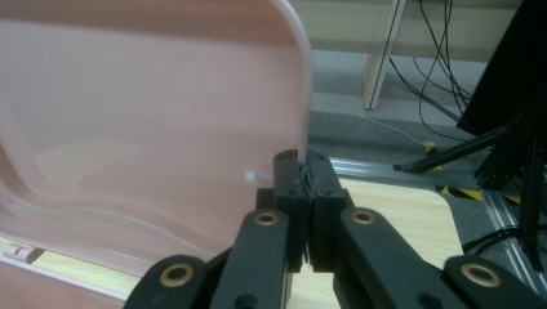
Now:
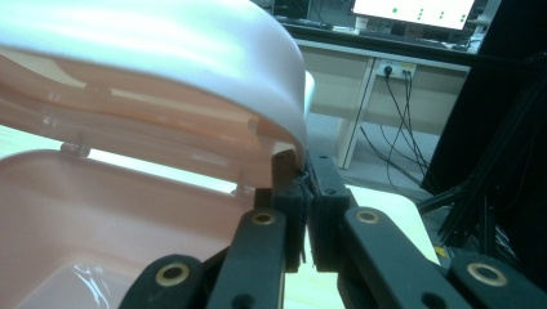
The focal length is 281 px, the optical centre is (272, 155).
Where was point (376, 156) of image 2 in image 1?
[407, 90]
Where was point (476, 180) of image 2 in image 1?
[526, 120]
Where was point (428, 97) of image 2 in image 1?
[474, 17]
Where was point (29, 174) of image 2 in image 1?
out of view
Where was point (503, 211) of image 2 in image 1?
out of view
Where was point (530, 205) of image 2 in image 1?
out of view
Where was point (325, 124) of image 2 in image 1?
[349, 56]
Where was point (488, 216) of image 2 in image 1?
[536, 159]
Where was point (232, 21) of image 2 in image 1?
out of view
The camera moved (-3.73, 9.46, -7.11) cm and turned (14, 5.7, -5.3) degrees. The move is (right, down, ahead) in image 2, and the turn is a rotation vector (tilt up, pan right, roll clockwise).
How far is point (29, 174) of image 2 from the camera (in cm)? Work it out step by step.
Match in image 1: out of view, so can't triangulate
Depth ≈ 21.5 cm
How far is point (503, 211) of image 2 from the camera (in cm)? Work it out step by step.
Match in image 1: out of view, so can't triangulate
Depth ≈ 113.1 cm
